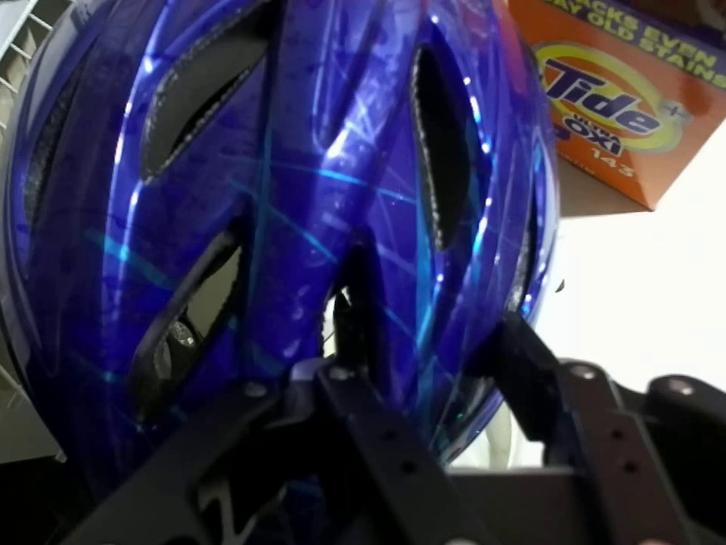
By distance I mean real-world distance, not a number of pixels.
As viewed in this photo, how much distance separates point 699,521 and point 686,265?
18.39 inches

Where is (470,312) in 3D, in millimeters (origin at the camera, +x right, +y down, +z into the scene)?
(26, 10, 138)

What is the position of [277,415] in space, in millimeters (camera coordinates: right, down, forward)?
(-18, 30, 115)

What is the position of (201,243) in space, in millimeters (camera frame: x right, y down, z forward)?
(-35, -6, 118)

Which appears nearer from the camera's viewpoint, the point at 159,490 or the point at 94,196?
the point at 159,490

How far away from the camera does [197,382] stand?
0.396 feet

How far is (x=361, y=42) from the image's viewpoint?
11.8 centimetres

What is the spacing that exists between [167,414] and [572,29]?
13.43 inches

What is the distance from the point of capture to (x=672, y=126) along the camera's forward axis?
14.97 inches

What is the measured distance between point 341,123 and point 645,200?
484 mm

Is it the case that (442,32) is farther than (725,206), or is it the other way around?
(725,206)

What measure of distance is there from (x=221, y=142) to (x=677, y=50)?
0.293 m

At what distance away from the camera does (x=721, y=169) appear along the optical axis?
52.7 centimetres

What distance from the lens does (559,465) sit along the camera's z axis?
0.114 meters

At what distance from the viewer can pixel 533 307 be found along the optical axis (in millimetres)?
165

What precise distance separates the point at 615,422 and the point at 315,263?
6.4 centimetres

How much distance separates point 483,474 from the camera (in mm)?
97

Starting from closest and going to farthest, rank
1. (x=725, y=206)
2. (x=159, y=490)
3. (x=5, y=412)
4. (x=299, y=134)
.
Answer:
(x=159, y=490) < (x=299, y=134) < (x=725, y=206) < (x=5, y=412)

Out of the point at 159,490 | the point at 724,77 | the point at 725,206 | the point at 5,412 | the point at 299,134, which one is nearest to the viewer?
the point at 159,490

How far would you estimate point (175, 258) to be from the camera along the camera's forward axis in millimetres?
118

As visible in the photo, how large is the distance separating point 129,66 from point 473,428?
12.5 cm

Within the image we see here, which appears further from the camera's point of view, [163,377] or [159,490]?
[163,377]

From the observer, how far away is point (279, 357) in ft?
0.387
